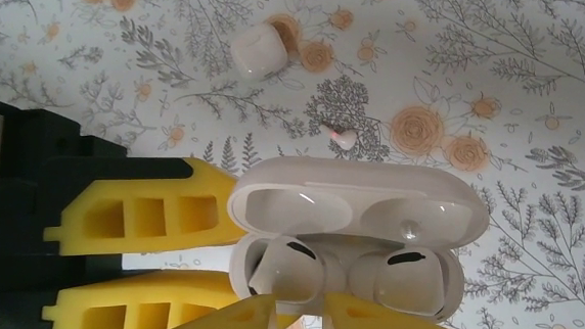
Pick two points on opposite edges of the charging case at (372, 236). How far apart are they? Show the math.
Real size ≈ 5.5 cm
Opposite edges: (233, 220), (456, 247)
Size in the image = √((456 - 233)² + (247 - 220)²) = 225 px
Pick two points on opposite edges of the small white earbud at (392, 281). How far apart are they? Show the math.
Real size ≈ 2.2 cm
Opposite edges: (348, 281), (443, 281)
Size in the image = 443 - 348 = 95 px
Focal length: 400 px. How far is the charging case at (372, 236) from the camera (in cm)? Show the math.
Distance from the camera = focal length × real size / size in the image = 400 × 5.5 / 225 = 9.8 cm
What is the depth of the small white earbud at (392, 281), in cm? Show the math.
Distance from the camera = focal length × real size / size in the image = 400 × 2.2 / 95 = 9.3 cm
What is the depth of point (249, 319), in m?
0.078
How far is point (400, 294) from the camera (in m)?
0.091
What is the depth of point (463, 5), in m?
0.323
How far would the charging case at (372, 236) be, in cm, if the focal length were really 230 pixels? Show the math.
Distance from the camera = focal length × real size / size in the image = 230 × 5.5 / 225 = 5.6 cm
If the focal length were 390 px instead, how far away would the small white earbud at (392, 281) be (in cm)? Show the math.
Distance from the camera = focal length × real size / size in the image = 390 × 2.2 / 95 = 9.0 cm
